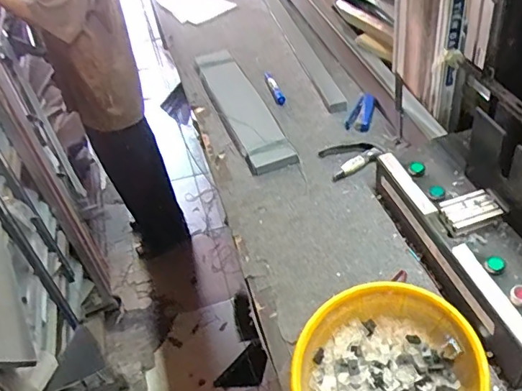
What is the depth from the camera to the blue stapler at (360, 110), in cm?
111.4
